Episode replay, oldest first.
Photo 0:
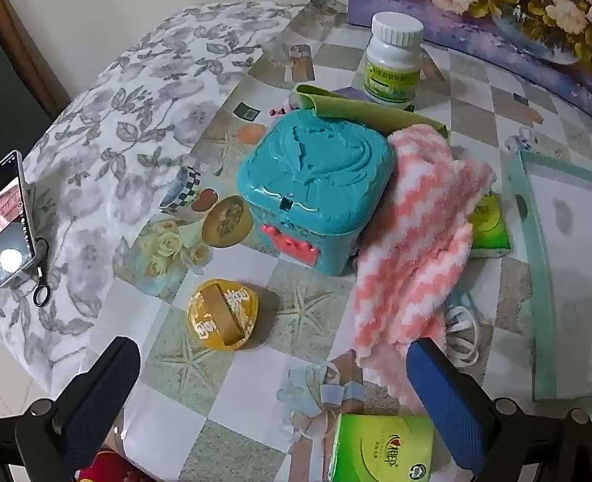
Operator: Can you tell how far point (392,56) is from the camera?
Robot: approx. 25.4 centimetres
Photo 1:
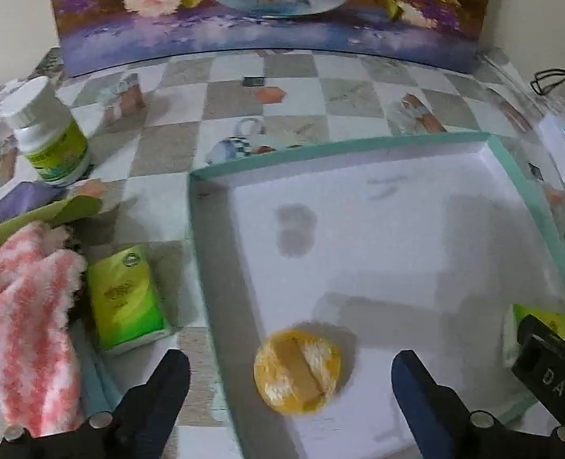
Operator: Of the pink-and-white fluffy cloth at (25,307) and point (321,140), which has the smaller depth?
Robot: the pink-and-white fluffy cloth at (25,307)
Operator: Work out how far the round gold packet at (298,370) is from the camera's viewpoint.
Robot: approx. 17.3 centimetres
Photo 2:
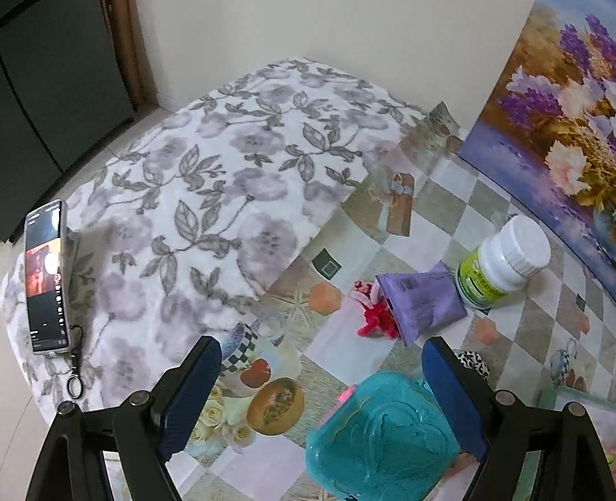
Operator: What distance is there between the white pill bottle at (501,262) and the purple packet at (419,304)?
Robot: approx. 8.1 centimetres
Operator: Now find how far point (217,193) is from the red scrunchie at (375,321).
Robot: approx. 21.7 centimetres
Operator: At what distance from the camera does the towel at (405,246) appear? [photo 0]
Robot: approx. 19.0 centimetres
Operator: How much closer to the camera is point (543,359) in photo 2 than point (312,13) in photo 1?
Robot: 11.9 centimetres
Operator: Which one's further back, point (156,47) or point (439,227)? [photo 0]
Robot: point (156,47)
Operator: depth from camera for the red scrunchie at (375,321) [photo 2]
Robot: approx. 23.0 centimetres
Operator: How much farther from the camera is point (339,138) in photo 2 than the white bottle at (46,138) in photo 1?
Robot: 14.9 centimetres
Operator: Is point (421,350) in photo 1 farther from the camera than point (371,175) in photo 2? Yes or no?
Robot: no
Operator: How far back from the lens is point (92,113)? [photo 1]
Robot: approx. 32.1 centimetres
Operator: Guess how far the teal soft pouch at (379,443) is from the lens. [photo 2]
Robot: approx. 12.3 centimetres
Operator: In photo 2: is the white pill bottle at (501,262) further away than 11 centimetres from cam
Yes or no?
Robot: yes
